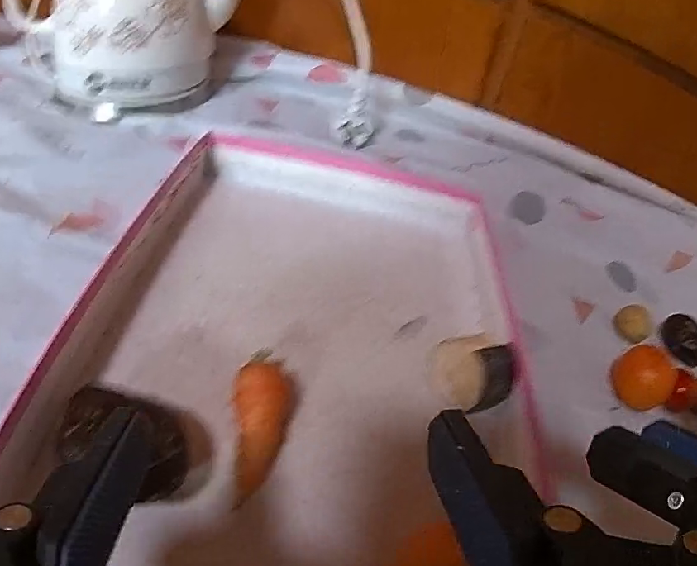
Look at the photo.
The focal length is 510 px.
pixel 467,302 camera depth - 28.6 cm
d(pixel 642,259, pixel 643,378) - 18.6 cm
pixel 642,259 vs pixel 337,501 farther - Pixel 642,259
pixel 502,557 distance from lens - 7.3 cm
depth reading for pixel 513,93 - 49.4 cm
camera depth of pixel 319,147 - 36.7 cm
